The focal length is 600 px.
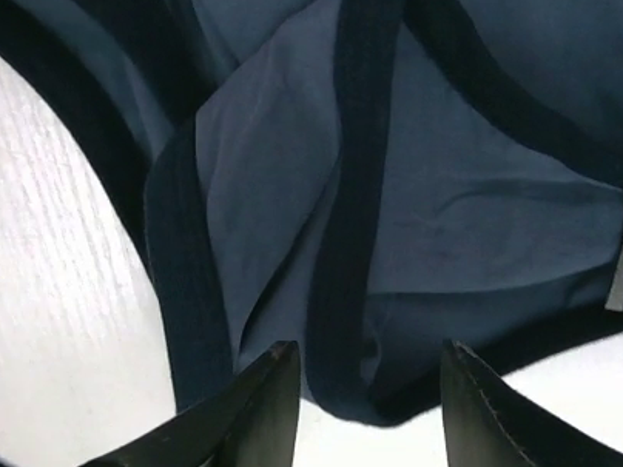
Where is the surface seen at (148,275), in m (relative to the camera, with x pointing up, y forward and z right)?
(-0.014, 0.209, -0.055)

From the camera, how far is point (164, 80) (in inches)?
6.62

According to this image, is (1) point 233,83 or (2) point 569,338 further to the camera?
(2) point 569,338

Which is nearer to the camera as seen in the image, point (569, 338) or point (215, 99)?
point (215, 99)

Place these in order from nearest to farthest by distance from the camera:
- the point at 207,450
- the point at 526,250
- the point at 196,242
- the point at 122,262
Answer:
1. the point at 207,450
2. the point at 196,242
3. the point at 526,250
4. the point at 122,262

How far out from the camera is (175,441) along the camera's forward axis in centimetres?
8.7

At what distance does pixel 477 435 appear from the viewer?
0.294 feet

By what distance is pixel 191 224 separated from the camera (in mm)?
157

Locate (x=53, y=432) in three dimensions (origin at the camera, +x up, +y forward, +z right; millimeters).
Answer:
(-78, 239, -101)

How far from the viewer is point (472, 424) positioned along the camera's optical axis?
9.4cm

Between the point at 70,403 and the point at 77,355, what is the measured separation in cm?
2.2

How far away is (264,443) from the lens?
9.8cm

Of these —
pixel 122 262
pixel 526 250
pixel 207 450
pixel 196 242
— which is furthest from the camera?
pixel 122 262

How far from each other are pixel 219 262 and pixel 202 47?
61 millimetres

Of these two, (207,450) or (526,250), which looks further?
(526,250)

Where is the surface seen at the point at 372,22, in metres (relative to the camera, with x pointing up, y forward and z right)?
(0.052, 0.151, 0.015)

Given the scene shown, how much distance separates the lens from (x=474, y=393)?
10.4 centimetres

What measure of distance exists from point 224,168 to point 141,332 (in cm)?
9.2

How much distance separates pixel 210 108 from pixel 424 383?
4.39 inches

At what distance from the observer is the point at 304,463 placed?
23.7 cm

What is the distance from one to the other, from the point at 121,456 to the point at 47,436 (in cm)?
18.3

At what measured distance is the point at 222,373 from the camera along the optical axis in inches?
6.38

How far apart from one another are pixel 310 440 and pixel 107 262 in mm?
101
